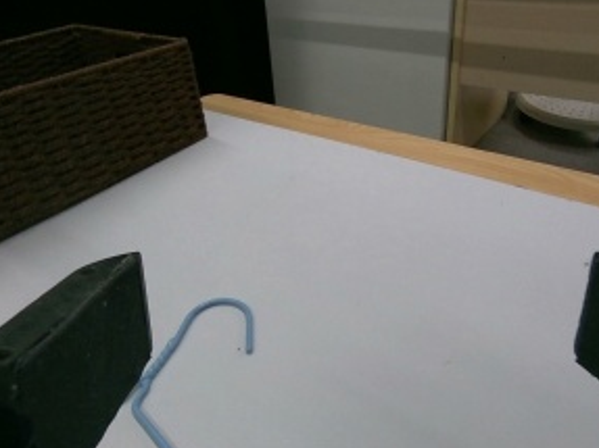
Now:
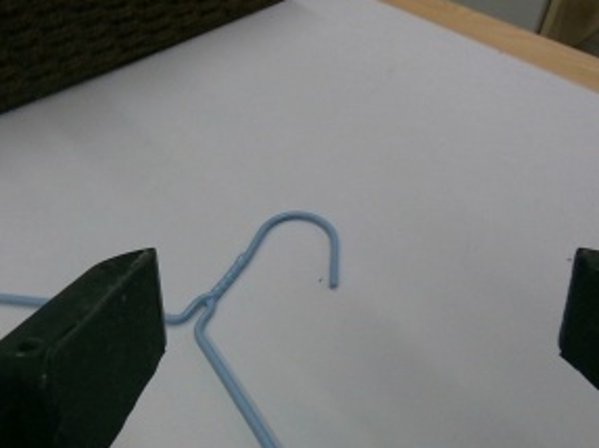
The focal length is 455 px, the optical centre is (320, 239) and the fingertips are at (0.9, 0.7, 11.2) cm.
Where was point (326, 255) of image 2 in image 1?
[243, 328]
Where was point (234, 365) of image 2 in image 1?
[168, 430]
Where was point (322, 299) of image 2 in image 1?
[242, 364]
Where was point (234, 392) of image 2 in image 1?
out of view
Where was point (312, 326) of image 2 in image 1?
[234, 387]
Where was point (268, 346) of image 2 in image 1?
[196, 409]
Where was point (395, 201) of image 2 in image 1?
[299, 277]
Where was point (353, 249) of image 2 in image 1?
[269, 321]
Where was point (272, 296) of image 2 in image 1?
[199, 369]
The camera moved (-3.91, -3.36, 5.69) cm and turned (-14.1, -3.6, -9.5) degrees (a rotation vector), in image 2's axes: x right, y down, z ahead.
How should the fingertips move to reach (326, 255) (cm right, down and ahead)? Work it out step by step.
In image 1: (243, 328)
Lens distortion: small
Corrected for the turn = (243, 328) rotated by (14.1, 3.6, 9.5) degrees = (269, 204)
Shift in x = 269 − 326 = -57 px
Pixels from centre = 269 − 320 = -51 px
Depth = (focal length × move right − pixels from centre × move ahead) ÷ shift = (455 × (-3.91) − (-51) × 5.69) ÷ (-57) = (-1779.05 − (-290.19)) ÷ (-57) = -1488.86 ÷ (-57) = 26.1 cm
Right of the camera = (x − centre x) × depth ÷ focal length = (326 − 320) × 26.1 ÷ 455 = 0.3 cm
Down from the camera = (y − centre y) × depth ÷ focal length = (255 − 239) × 26.1 ÷ 455 = 0.9 cm
Offset = (right, down, depth) − fingertips = (0.3, 0.9, 26.1) − (0.9, 0.7, 11.2) = (-0.6, 0.2, 14.9) cm
If I closed now, would that point be between the fingertips? no
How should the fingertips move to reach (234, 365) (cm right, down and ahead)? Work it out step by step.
In image 1: (168, 430)
Lens distortion: small
Corrected for the turn = (168, 430) rotated by (14.1, 3.6, 9.5) degrees = (189, 284)
Shift in y = 284 − 365 = -81 px
Pixels from centre = 284 − 239 = 45 px
Depth = (focal length × move down − pixels from centre × move ahead) ÷ shift = (455 × (-3.36) − 45 × 5.69) ÷ (-81) = (-1528.8 − 256.05) ÷ (-81) = -1784.85 ÷ (-81) = 22.0 cm
Right of the camera = (x − centre x) × depth ÷ focal length = (234 − 320) × 22.0 ÷ 455 = -4.2 cm
Down from the camera = (y − centre y) × depth ÷ focal length = (365 − 239) × 22.0 ÷ 455 = 6.1 cm
Offset = (right, down, depth) − fingertips = (-4.2, 6.1, 22.0) − (0.9, 0.7, 11.2) = (-5.1, 5.4, 10.8) cm
If I closed now, would that point be between the fingertips? no
